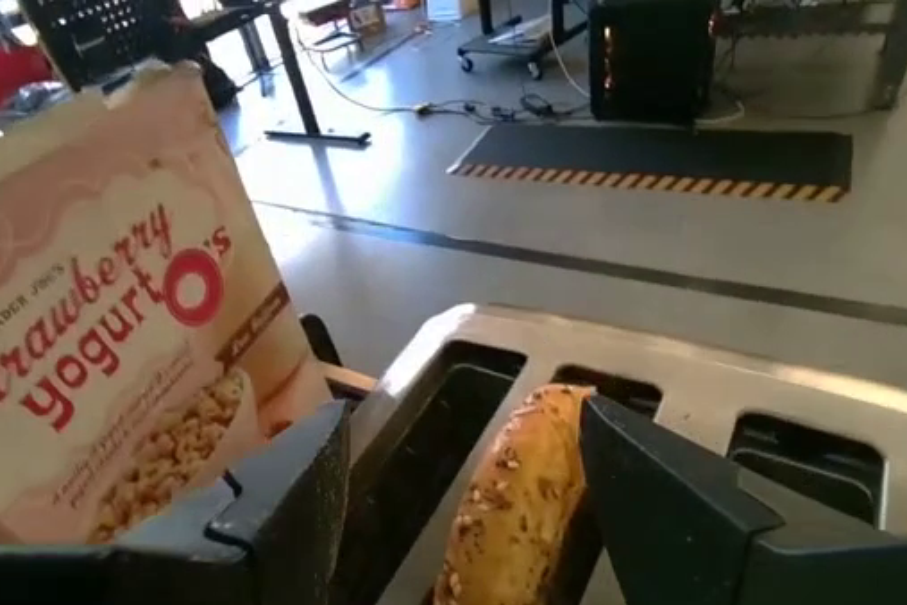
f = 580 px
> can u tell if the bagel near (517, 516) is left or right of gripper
right
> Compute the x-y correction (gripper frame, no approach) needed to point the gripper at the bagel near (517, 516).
0.7 in to the right; 1.8 in down
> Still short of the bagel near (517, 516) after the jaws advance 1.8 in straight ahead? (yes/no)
no
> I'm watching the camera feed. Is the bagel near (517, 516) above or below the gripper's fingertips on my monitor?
below
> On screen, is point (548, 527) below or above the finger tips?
below
